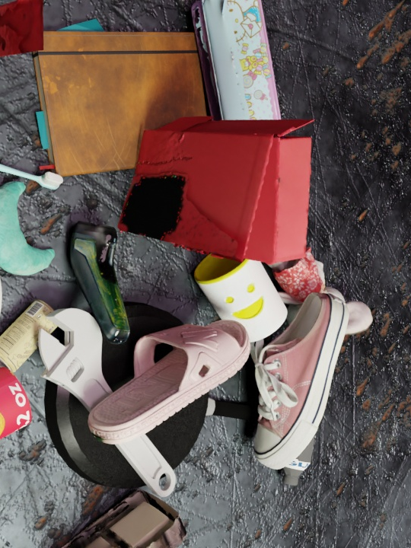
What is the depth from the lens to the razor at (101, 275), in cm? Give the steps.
Edge pixels: (89, 223), (105, 339)
True span across the line of sight ≈ 13.1 cm
Apparent span = sqrt((105 - 89)^2 + (339 - 223)^2) = 117 px
Focal length ≈ 700 px
Distance from the camera = focal length * true span / apparent span = 700 * 13.1 / 117 = 78.4 cm
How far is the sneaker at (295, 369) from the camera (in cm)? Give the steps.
Edge pixels: (314, 293), (267, 467)
True span across the line of sight ≈ 23.2 cm
Apparent span = sqrt((314 - 267)^2 + (467 - 293)^2) = 180 px
Distance from the camera = focal length * true span / apparent span = 700 * 23.2 / 180 = 90.2 cm
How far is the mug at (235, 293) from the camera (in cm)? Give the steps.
Edge pixels: (209, 255), (265, 338)
True span across the line of sight ≈ 13.0 cm
Apparent span = sqrt((265 - 209)^2 + (338 - 255)^2) = 100 px
Distance from the camera = focal length * true span / apparent span = 700 * 13.0 / 100 = 91.0 cm
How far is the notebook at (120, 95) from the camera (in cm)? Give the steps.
Edge pixels: (40, 103), (206, 103)
True span across the line of sight ≈ 20.0 cm
Apparent span = 206 - 40 = 166 px
Distance from the camera = focal length * true span / apparent span = 700 * 20.0 / 166 = 84.3 cm
